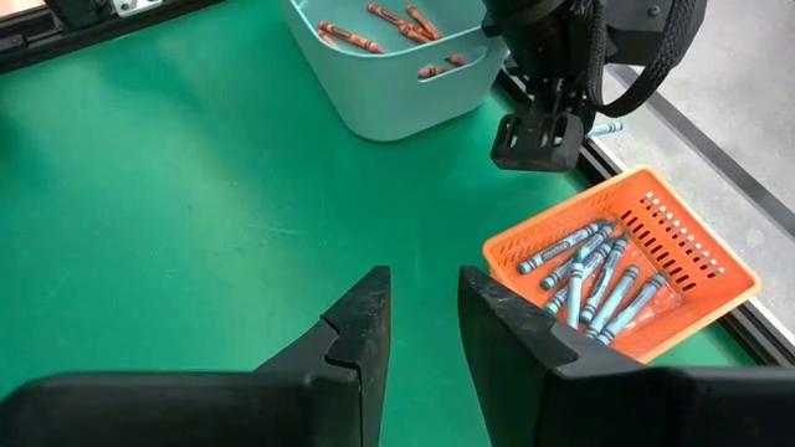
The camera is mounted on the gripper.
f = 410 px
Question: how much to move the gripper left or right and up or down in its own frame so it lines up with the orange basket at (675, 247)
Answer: Right: 8.0 inches; down: 2.8 inches

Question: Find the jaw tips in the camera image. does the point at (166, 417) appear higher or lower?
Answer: Lower

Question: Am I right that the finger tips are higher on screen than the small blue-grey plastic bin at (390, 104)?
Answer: No

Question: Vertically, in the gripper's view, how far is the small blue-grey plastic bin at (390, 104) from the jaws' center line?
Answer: Up: 1.1 inches

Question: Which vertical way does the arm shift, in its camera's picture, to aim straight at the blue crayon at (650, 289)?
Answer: Down

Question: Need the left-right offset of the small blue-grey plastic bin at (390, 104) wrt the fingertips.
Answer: Left: 0.5 inches

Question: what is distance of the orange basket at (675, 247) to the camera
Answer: Around 12.0 inches

